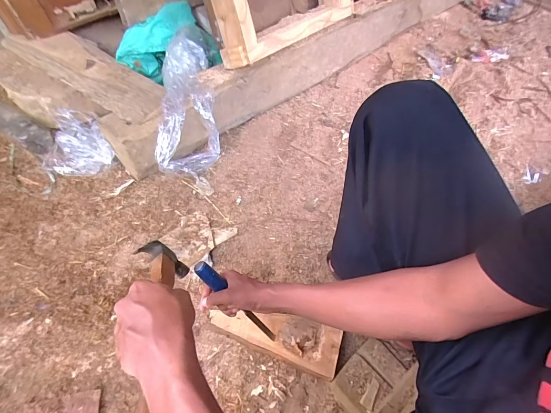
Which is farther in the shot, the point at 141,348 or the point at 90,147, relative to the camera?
the point at 90,147

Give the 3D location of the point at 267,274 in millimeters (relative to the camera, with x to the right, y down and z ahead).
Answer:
(-19, 156, 712)

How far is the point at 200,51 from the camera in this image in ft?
3.175

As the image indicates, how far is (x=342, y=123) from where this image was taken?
1016 mm

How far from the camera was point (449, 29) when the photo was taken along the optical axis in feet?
4.778

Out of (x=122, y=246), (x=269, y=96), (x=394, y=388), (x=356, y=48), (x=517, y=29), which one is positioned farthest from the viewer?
(x=517, y=29)

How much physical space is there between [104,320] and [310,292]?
45.0 centimetres

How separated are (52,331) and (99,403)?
0.571 ft

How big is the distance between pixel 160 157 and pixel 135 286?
526 millimetres

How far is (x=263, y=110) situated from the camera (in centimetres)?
98.9

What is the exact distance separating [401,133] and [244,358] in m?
0.501

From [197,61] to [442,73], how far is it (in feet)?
3.153

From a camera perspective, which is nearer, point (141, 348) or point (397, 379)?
point (141, 348)

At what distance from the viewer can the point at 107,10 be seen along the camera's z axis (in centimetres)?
105.4

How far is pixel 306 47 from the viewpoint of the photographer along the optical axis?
1.018 meters

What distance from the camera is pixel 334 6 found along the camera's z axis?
1.048 m

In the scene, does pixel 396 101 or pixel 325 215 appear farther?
pixel 325 215

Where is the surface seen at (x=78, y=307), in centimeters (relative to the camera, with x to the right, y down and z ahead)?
(-40.7, 20.9, 63.9)

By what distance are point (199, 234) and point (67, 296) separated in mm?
298

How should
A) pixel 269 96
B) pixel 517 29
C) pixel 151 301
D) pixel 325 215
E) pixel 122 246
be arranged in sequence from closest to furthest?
pixel 151 301 < pixel 122 246 < pixel 325 215 < pixel 269 96 < pixel 517 29

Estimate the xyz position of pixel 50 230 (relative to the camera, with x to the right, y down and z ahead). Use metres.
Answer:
(-0.537, 0.057, 0.737)

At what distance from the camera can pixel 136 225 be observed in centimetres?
74.9

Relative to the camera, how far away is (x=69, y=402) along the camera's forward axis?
0.541 meters
